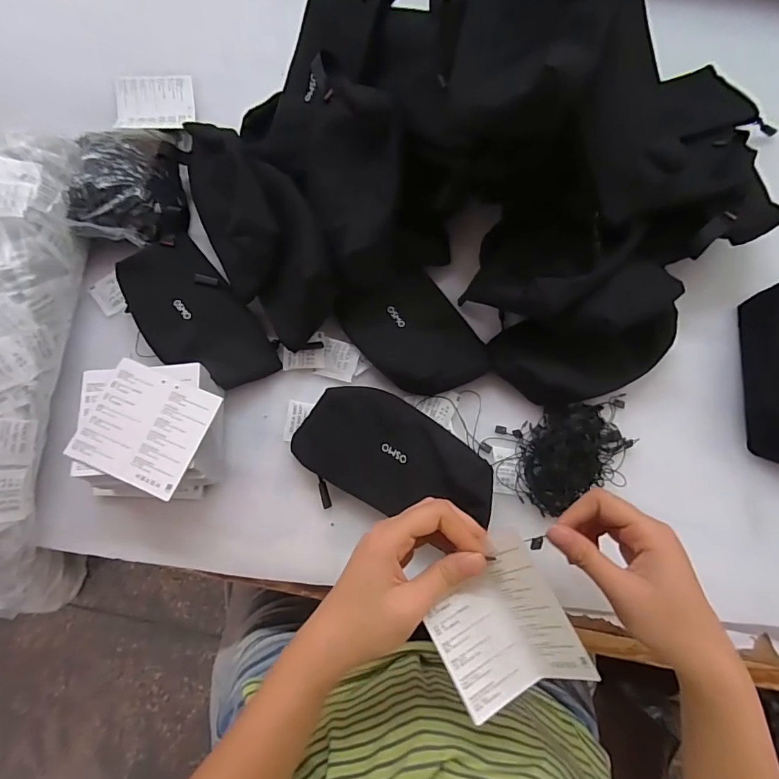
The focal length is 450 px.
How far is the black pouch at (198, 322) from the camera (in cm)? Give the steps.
Edge pixels: (137, 251), (250, 383)
True span ≈ 17.1 cm
Span in the image = √((250 - 137)² + (383 - 251)²) = 174 px
Depth = focal length · true span / span in the image = 450 · 17.1 / 174 = 44.2 cm
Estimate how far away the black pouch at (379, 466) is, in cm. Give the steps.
Edge pixels: (290, 442), (492, 471)
True span ≈ 17.6 cm
Span in the image = √((492 - 290)² + (471 - 442)²) = 204 px
Depth = focal length · true span / span in the image = 450 · 17.6 / 204 = 38.8 cm
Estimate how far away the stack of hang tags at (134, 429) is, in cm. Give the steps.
Edge pixels: (64, 450), (223, 450)
True span ≈ 14.1 cm
Span in the image = 223 - 64 = 159 px
Depth = focal length · true span / span in the image = 450 · 14.1 / 159 = 39.9 cm
